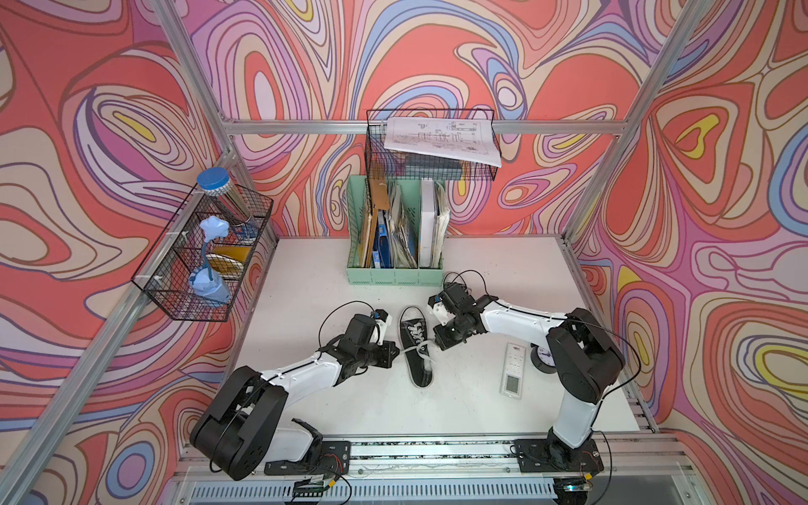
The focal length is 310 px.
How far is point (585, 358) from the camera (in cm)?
48.9
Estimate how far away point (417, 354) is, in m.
0.873
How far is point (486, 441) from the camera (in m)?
0.783
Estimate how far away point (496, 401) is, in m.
0.844
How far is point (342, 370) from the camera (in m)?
0.638
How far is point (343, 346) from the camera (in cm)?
70.9
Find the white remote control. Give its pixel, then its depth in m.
(511, 377), 0.858 m
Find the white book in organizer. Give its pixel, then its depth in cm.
(424, 261), 110.1 cm
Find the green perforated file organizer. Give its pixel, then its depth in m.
(356, 275), 1.040 m
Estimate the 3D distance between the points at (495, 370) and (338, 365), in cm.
48.7
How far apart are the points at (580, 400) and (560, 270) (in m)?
0.710
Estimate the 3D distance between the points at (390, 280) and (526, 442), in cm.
60.2
